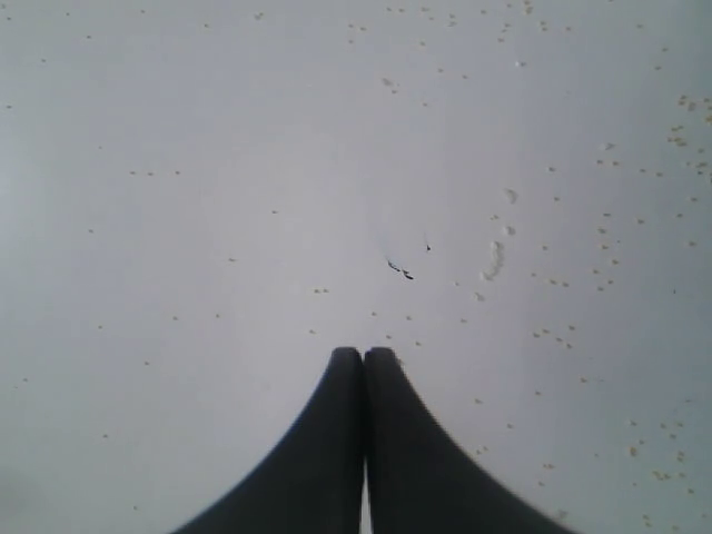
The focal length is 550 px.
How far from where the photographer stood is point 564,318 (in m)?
0.241

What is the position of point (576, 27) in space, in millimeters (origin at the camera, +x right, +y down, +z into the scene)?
(98, -95, 244)

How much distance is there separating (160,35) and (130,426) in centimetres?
20.4

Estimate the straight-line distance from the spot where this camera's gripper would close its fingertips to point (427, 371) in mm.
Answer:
140

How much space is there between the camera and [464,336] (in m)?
0.250

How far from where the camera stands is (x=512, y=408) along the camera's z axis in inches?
9.63

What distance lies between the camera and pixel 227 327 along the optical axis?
27.5 centimetres

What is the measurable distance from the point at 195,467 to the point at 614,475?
19.5 cm

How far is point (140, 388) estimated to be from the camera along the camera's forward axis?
285 millimetres

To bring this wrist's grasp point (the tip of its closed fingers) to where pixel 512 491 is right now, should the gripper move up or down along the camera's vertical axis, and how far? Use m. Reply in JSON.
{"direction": "down", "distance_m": 0.078}

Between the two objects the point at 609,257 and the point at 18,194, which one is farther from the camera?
the point at 18,194

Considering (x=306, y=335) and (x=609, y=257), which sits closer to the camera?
(x=609, y=257)

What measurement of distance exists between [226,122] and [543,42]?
156mm

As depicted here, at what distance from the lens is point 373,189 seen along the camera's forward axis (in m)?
0.261

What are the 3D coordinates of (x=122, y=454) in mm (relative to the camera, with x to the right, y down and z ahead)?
(-119, 110, 286)

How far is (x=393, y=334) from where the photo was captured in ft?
0.843

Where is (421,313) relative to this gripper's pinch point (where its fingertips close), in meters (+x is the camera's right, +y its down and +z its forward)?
(0.030, 0.001, 0.135)

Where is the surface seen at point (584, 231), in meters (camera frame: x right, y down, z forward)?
(0.101, -0.004, 0.240)

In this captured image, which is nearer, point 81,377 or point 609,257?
point 609,257

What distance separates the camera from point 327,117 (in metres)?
0.268

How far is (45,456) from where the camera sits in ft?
0.970

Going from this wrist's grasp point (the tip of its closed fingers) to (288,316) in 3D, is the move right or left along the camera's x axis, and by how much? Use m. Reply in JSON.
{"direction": "left", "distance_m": 0.034}

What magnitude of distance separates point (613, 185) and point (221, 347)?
7.80 inches

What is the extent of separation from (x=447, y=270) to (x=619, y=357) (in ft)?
0.264
